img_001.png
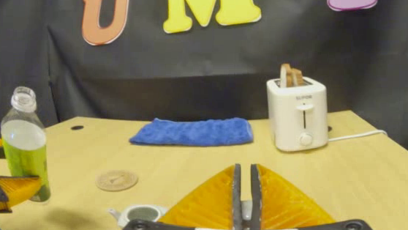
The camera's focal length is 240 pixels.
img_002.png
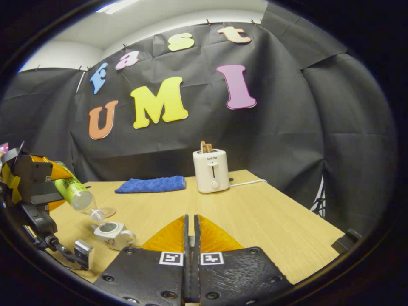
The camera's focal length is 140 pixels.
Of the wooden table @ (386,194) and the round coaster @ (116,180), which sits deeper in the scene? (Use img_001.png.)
The round coaster
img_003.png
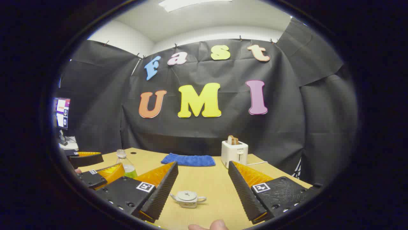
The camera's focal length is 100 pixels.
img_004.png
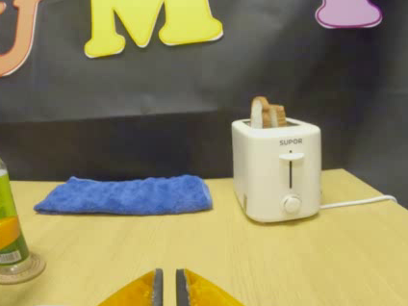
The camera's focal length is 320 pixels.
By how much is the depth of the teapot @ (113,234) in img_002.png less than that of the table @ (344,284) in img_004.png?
5.0 inches
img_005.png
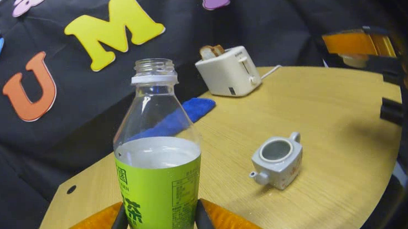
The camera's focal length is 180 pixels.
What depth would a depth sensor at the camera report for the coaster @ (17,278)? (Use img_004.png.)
11.5 inches
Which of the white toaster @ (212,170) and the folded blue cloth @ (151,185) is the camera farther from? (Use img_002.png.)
The folded blue cloth
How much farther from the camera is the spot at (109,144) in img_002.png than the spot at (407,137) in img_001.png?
8.7 inches
